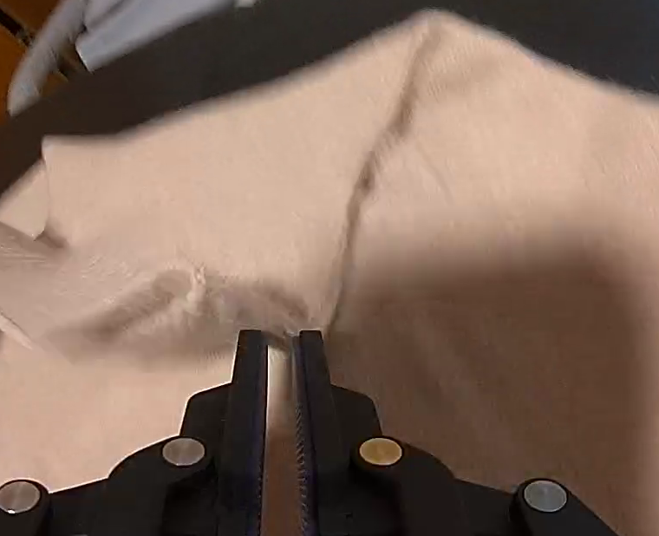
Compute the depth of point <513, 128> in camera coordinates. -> In camera coordinates, point <513, 128> has a depth of 156 mm.
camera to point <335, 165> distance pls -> The picture puts point <335, 165> at a depth of 182 mm.
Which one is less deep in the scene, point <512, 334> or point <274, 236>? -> From the camera's viewpoint, the closer of point <512, 334> and point <274, 236> is point <512, 334>.
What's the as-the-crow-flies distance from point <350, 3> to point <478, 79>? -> A string stretched from point <350, 3> to point <478, 79> would measure 126 mm.
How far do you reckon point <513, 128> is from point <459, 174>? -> The vector from point <513, 128> to point <459, 174> has a length of 23 mm.
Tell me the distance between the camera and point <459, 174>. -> The distance from the camera to point <459, 174> is 158 mm.
